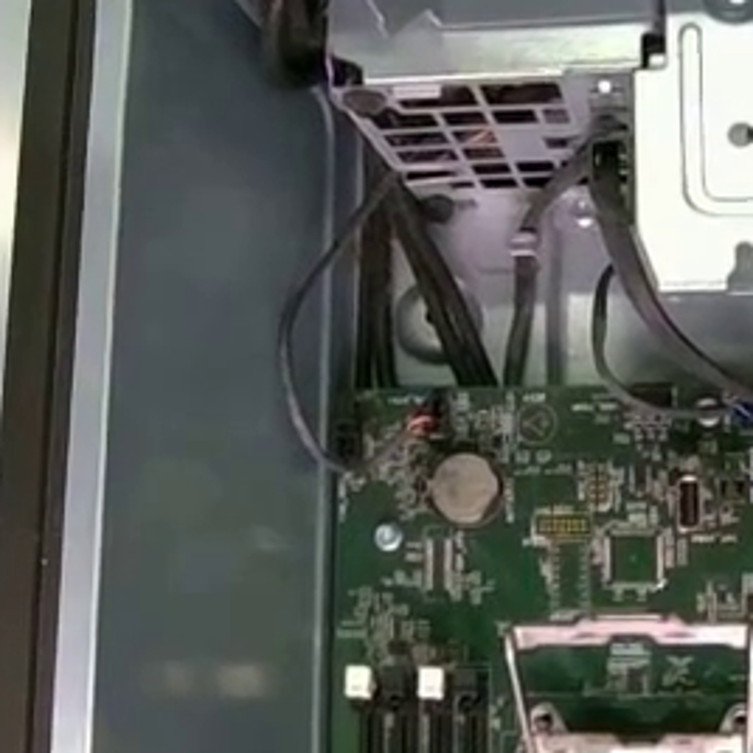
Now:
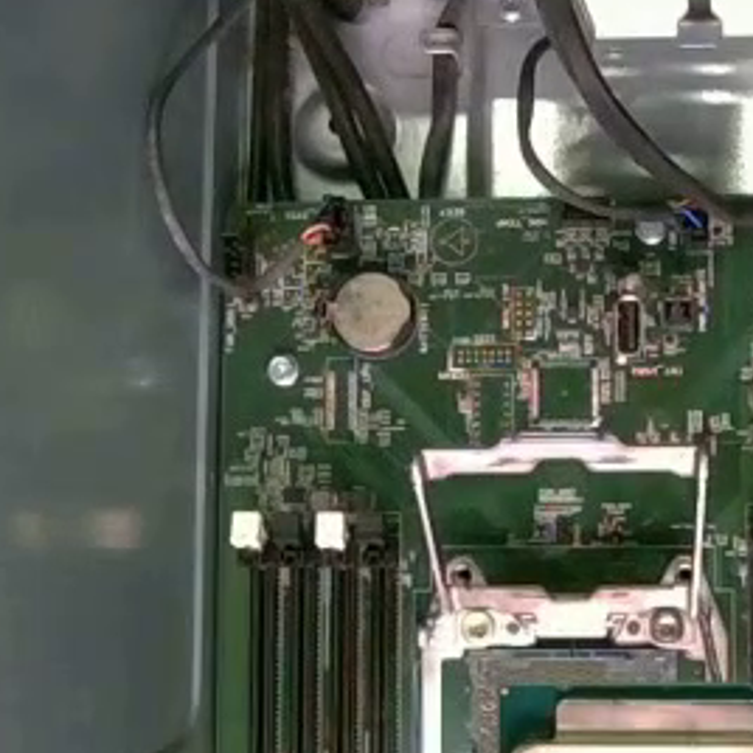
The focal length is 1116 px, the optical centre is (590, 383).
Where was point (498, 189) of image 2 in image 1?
[573, 372]
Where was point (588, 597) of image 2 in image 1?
[655, 743]
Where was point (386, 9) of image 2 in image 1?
[474, 212]
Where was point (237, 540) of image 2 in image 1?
[350, 691]
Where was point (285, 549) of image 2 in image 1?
[391, 698]
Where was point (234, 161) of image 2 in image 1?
[345, 353]
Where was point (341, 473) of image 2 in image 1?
[438, 627]
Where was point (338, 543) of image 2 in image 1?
[437, 694]
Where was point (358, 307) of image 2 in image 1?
[453, 484]
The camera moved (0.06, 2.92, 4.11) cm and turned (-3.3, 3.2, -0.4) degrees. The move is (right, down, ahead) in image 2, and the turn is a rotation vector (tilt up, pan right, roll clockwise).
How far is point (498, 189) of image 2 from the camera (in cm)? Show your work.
In image 1: (573, 372)
Lens distortion: small
With the camera's turn undone = (573, 372) rotated by (3.3, -3.2, 0.4) degrees = (511, 307)
Shift in y = 307 - 189 = 118 px
Pixels from centre = 307 - 383 = -76 px
Depth = (focal length × move down - pixels from centre × move ahead) / shift = (1116 × 2.92 - (-76) × 4.11) / 118 = (3258.72 - (-312.36)) / 118 = 3571.08 / 118 = 30.3 cm
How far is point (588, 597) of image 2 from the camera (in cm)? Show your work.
In image 1: (655, 743)
Lens distortion: small
With the camera's turn undone = (655, 743) rotated by (3.3, -3.2, 0.4) degrees = (590, 673)
Shift in y = 673 - 597 = 76 px
Pixels from centre = 673 - 383 = 290 px
Depth = (focal length × move down - pixels from centre × move ahead) / shift = (1116 × 2.92 - 290 × 4.11) / 76 = (3258.72 - 1191.9) / 76 = 2066.82 / 76 = 27.2 cm
